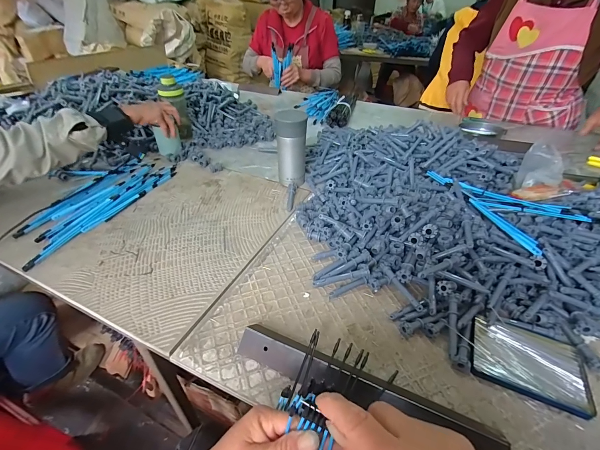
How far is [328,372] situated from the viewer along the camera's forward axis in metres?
0.361

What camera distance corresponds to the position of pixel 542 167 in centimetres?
60.7

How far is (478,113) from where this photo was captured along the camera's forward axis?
115.3 cm

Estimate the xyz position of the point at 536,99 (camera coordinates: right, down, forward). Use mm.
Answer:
(794, -422, 1008)

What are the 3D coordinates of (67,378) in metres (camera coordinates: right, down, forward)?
(-0.728, 0.480, 0.940)

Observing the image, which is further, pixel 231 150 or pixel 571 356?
pixel 231 150

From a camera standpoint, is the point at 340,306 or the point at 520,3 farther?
the point at 520,3

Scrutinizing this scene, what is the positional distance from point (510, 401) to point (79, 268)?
26.20 inches

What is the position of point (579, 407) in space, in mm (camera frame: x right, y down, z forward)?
(323, 212, 347)

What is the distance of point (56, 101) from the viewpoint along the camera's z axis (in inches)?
36.42

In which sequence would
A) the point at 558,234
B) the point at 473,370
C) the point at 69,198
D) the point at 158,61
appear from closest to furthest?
the point at 473,370 < the point at 558,234 < the point at 69,198 < the point at 158,61

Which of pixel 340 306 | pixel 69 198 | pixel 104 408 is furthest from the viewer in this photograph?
pixel 104 408

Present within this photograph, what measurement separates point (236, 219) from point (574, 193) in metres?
0.665

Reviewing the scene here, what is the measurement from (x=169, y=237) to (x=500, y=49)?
120.5 centimetres

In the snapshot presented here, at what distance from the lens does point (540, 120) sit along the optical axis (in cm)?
104.0

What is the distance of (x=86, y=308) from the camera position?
0.456 metres

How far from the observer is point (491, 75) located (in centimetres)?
107.6

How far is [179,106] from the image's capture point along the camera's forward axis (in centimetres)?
93.5

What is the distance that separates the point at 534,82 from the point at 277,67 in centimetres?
98.0

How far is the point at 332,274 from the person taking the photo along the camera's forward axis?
1.670 feet

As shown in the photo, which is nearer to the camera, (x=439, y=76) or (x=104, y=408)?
(x=104, y=408)

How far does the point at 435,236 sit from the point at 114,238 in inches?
23.54

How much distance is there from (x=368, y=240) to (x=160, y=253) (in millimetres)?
381
